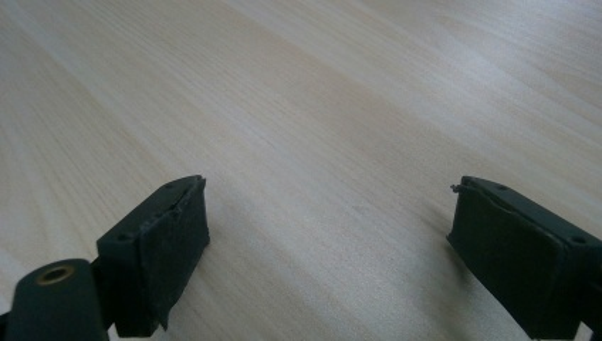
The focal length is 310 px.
1. depth from camera for the point at <104, 91>
Answer in centimetres.
Roughly 13.4cm
2. depth from camera for the point at <357, 110>
Answer in centimetres.
Roughly 12.9cm
3. depth from camera for the point at <459, 176>
Answer in centimetres.
Roughly 11.4cm
4. depth from camera for the point at <193, 186>
Answer in centimetres.
Roughly 8.2cm
5. depth from camera for the point at <283, 172>
Answer in centimetres.
Roughly 11.5cm
